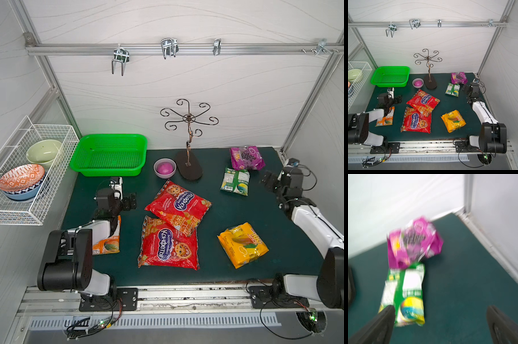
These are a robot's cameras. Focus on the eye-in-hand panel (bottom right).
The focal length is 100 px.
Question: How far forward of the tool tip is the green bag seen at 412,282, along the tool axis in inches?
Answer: 5.5

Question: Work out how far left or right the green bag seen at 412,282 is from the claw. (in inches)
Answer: left by 2.9

